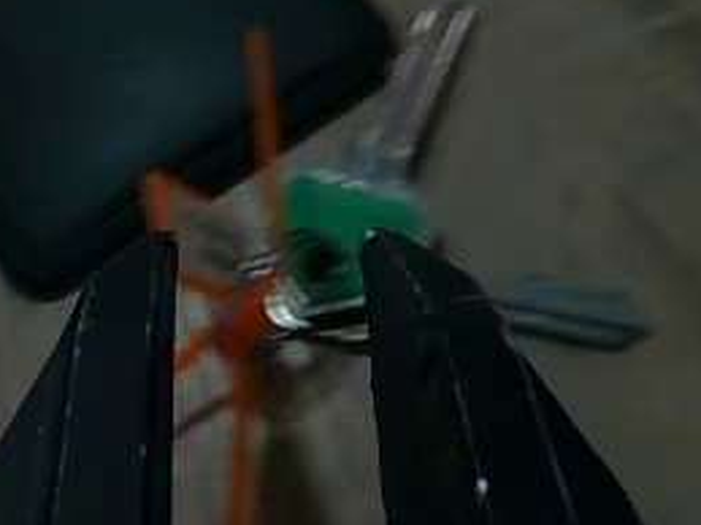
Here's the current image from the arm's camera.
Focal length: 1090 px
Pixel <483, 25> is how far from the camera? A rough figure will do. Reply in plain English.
It's about 16 centimeters away.
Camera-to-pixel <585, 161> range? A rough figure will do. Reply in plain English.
Around 15 centimeters.
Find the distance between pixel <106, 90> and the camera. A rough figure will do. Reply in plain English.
Approximately 16 centimeters.
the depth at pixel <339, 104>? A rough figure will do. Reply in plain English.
15 centimeters, roughly.
